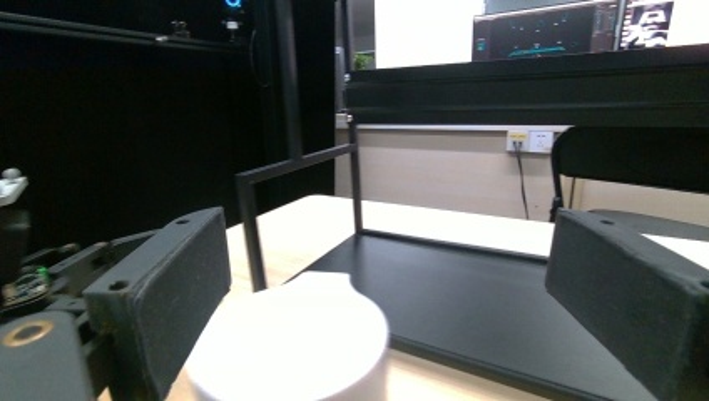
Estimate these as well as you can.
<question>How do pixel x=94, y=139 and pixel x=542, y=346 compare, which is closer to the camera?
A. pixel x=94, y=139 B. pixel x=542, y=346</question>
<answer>B. pixel x=542, y=346</answer>
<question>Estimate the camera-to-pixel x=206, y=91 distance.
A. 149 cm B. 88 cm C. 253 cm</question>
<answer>A. 149 cm</answer>
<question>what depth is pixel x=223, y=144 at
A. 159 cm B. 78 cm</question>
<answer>A. 159 cm</answer>
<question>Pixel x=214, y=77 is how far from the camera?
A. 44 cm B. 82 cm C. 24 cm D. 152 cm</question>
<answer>D. 152 cm</answer>
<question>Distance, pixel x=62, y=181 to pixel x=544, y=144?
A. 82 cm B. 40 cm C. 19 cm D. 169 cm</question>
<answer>D. 169 cm</answer>
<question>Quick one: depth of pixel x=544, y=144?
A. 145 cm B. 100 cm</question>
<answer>A. 145 cm</answer>
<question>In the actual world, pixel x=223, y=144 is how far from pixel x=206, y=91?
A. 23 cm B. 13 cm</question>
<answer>A. 23 cm</answer>
